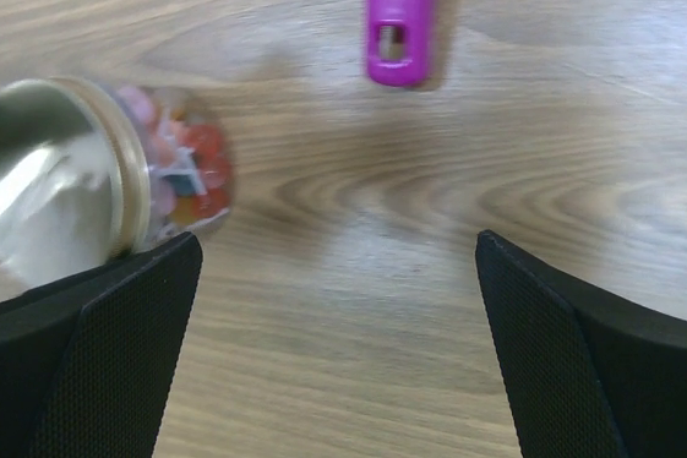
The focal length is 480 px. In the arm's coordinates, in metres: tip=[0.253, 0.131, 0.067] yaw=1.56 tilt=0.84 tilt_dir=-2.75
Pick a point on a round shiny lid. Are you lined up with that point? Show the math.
Round shiny lid: pixel (45, 201)
Where the gripper would land if it went straight down: (393, 211)
Gap right in the image ≈ -0.108 m
Gap up in the image ≈ 0.010 m
Image right, in the arm's axes = (cos(yaw), sin(yaw)) = (cos(1.56), sin(1.56)) = (0.011, 1.000)
Image up, in the arm's axes = (-sin(yaw), cos(yaw)) = (-1.000, 0.011)
Move = gap right * image right + gap up * image up = -0.108 * (0.011, 1.000) + 0.010 * (-1.000, 0.011) = (-0.011, -0.108) m
New position = tip + move = (0.253, 0.131) + (-0.011, -0.108) = (0.242, 0.023) m
Distance to move = sqrt((-0.011)^2 + (-0.108)^2) = 0.109 m
Lined up (within 0.02 m)? 0.109 >= 0.02, so no
